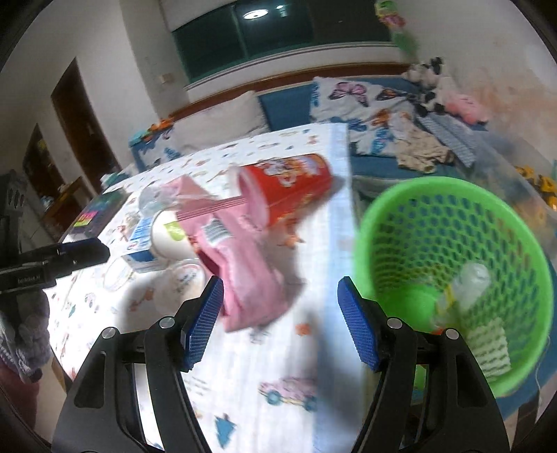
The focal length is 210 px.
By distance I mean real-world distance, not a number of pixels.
Distance (the spot at pixel 120,168, the spot at pixel 272,361) ... 242.9 centimetres
which nearer the spot at pixel 248,271 or the spot at pixel 340,89 ... The spot at pixel 248,271
depth at the spot at pixel 234,81 ... 165.0 centimetres
nearer of the spot at pixel 120,168 and the spot at pixel 310,304 ... The spot at pixel 310,304
the spot at pixel 394,101 camera distance ... 88.5 centimetres
direct distance the spot at pixel 310,304–the spot at pixel 234,81 ... 208.5 centimetres
the spot at pixel 272,361 depth (from camera) ... 14.7 centimetres
the spot at pixel 394,101 → the spot at pixel 248,271 length ... 118.4 centimetres
